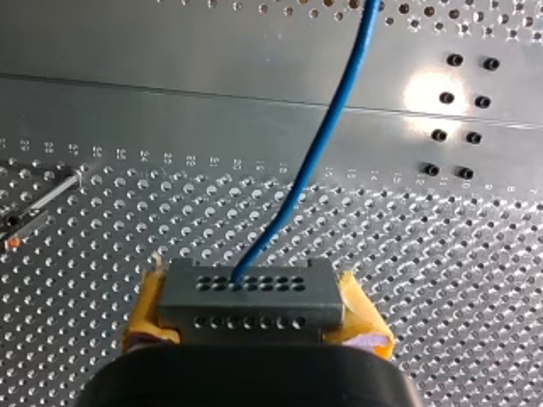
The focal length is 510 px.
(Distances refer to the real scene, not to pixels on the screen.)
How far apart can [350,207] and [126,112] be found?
209mm

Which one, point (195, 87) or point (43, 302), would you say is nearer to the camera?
point (195, 87)

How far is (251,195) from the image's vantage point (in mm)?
448

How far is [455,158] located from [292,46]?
6.64 inches

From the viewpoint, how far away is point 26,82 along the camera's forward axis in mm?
409

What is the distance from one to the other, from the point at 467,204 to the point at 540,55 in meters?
0.132

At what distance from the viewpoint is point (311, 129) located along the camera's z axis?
1.426 ft

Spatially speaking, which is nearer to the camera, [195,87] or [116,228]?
[195,87]

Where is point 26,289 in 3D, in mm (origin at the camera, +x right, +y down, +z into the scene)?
(-225, 79, 458)

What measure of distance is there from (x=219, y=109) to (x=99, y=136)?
0.104 metres

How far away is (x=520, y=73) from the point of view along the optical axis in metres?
0.433

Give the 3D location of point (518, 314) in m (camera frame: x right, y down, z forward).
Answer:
(0.233, 0.105, 0.496)

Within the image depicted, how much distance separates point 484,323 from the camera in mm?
497

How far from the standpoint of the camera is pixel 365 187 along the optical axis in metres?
0.452

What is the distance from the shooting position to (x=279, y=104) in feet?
1.401

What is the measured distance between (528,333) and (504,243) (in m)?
0.099

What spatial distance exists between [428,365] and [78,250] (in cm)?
35.1

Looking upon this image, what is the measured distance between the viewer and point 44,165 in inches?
16.87

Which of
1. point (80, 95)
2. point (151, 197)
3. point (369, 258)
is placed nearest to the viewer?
point (80, 95)

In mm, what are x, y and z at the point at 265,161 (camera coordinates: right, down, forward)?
(-5, -36, 440)

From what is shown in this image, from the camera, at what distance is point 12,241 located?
11.04 inches

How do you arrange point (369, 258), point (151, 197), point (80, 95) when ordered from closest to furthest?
point (80, 95) → point (151, 197) → point (369, 258)
